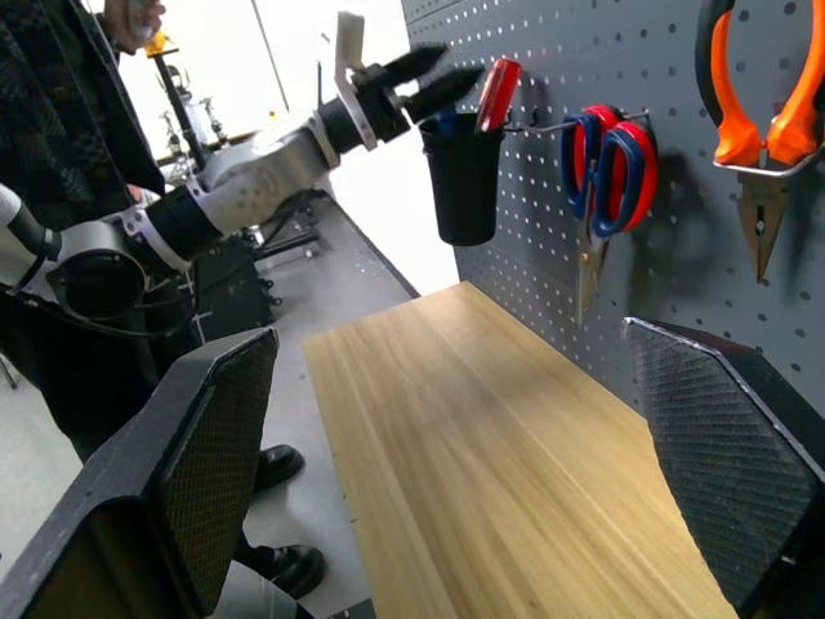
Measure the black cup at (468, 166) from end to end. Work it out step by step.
Actual span ≈ 12.6 cm
Edge pixels: (459, 114), (482, 243)
Span in the image = √((482 − 459)² + (243 − 114)²) = 131 px
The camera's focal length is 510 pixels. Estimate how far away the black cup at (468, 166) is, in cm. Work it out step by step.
Distance from the camera = focal length × actual span / span in the image = 510 × 12.6 / 131 = 49.1 cm
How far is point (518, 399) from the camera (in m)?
0.535
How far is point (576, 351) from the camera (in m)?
0.557
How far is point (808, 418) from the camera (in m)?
0.063
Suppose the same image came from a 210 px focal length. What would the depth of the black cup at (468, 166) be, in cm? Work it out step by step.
Distance from the camera = focal length × actual span / span in the image = 210 × 12.6 / 131 = 20.2 cm
